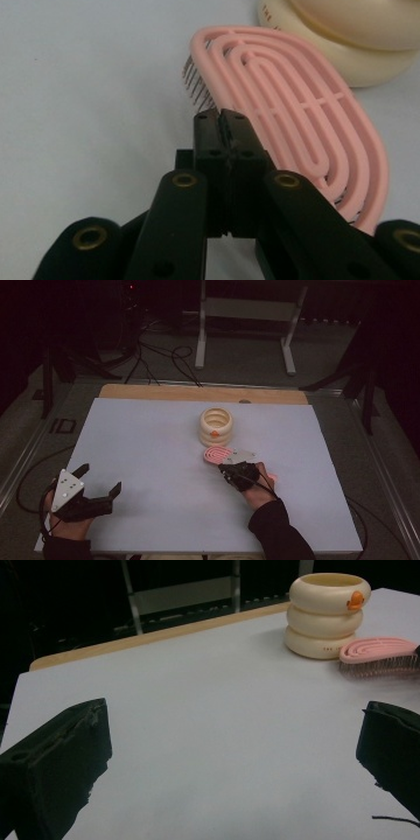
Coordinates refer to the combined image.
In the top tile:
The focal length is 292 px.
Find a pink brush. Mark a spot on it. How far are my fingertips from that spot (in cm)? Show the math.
Where the fingertips would meet: pixel (212, 135), depth ≈ 11.2 cm
Pink brush: pixel (294, 119), depth ≈ 10.9 cm
Forward = object depth − fingertip depth = 10.9 − 11.2 = -0.3 cm
Right of the fingertips ≈ 3.1 cm
Down from the fingertips ≈ -0.6 cm
Distance = √(forward² + right² + down²) = √((-0.3)² + 3.1² + (-0.6)²) = 3.2 cm
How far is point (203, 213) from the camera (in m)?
0.061
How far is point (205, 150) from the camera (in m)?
0.080
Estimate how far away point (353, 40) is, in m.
0.145
